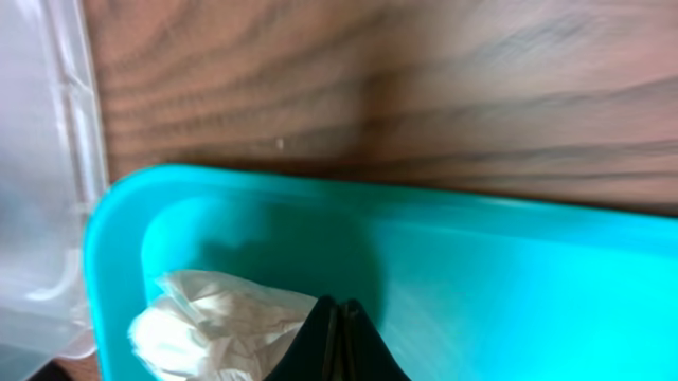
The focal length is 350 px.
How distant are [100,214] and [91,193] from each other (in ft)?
0.07

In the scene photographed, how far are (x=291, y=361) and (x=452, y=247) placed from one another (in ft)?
0.24

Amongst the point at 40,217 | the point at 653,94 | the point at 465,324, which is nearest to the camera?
the point at 653,94

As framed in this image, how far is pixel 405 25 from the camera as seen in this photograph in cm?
10.5

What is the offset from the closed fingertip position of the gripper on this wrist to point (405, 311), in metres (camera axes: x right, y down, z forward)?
(0.025, 0.010, 0.030)

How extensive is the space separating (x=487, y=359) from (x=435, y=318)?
0.081ft

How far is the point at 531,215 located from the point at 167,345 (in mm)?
124

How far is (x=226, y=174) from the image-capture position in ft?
0.39

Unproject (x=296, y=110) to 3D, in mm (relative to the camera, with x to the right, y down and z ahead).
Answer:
(-15, -28, 120)

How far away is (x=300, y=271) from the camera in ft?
0.43

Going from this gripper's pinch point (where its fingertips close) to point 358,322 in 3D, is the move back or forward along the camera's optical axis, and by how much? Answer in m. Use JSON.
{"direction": "back", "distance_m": 0.019}

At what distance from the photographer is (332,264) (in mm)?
127

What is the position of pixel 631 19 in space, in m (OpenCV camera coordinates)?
(0.080, -0.047, 0.093)

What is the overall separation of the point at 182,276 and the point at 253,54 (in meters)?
0.09

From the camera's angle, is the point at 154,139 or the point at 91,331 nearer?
the point at 154,139

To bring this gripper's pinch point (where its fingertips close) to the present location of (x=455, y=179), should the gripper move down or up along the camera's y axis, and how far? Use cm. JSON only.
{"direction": "up", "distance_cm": 3.8}

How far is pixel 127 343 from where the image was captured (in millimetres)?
151

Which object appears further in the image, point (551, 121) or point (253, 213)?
point (253, 213)

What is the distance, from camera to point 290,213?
0.415ft

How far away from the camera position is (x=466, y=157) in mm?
112

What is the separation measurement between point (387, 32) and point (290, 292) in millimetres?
95

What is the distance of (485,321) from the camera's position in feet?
0.40

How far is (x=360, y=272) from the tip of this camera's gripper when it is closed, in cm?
3.2

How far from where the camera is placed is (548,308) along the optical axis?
11.5 cm

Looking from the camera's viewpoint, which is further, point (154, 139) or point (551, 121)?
point (154, 139)

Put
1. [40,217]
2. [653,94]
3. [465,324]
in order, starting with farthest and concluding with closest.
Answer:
[40,217] > [465,324] > [653,94]

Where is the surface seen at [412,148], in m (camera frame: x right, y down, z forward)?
(0.024, -0.014, 0.115)
